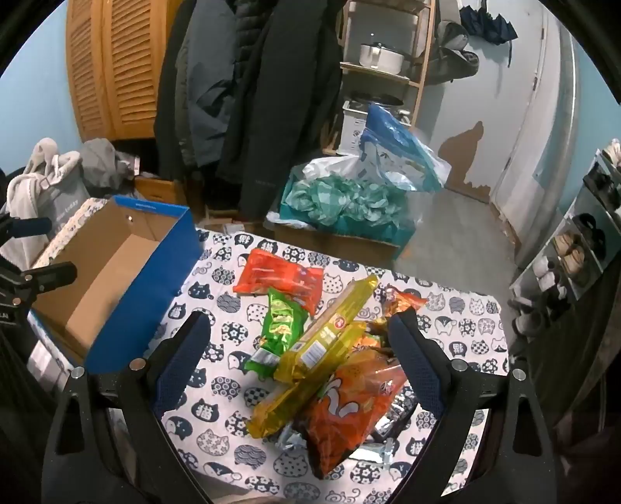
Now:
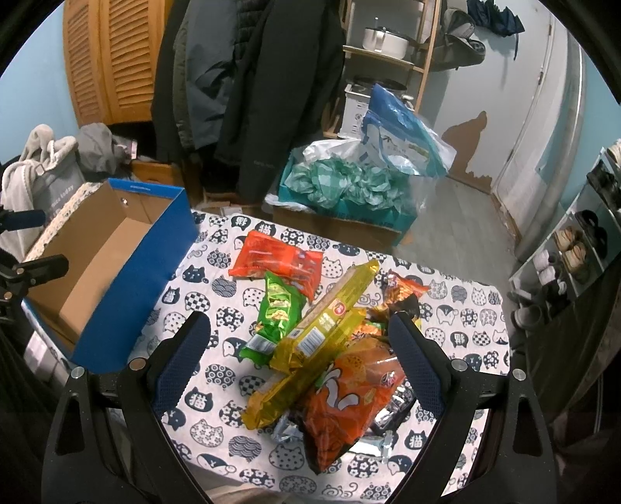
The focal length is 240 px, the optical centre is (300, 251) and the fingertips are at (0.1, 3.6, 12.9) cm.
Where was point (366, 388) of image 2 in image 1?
[365, 397]
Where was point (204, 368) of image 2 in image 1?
[210, 380]
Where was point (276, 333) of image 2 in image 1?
[279, 346]
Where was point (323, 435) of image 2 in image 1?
[325, 442]
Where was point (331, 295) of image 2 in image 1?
[331, 309]
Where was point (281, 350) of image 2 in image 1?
[284, 363]
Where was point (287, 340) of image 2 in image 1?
[290, 353]
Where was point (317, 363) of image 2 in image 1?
[319, 374]
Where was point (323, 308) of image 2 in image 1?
[324, 322]
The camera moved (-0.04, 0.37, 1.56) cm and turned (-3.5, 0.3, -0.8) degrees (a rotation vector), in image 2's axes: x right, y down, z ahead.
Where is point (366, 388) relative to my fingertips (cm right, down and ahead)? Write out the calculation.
Same point in image 1: (365, 397)
Lens distortion: too large to triangulate
Depth by eye ≈ 19.1 cm
Right of the camera ≈ 6.1 cm
Down from the camera ≈ 12.9 cm
Offset = (right, down, depth) - fingertips = (6.1, 12.9, 19.1) - (0.1, 3.6, 12.9) = (6.0, 9.3, 6.2) cm
Would the fingertips close on that exact spot? no
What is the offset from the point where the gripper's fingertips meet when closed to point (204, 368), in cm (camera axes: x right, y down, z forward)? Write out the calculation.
Same point in image 1: (210, 380)
Lens distortion: too large to triangulate
Depth by eye ≈ 28.2 cm
Right of the camera ≈ -13.2 cm
Down from the camera ≈ 16.1 cm
Offset = (right, down, depth) - fingertips = (-13.2, 16.1, 28.2) - (0.1, 3.6, 12.9) = (-13.3, 12.5, 15.3) cm
Would the fingertips close on that exact spot? no
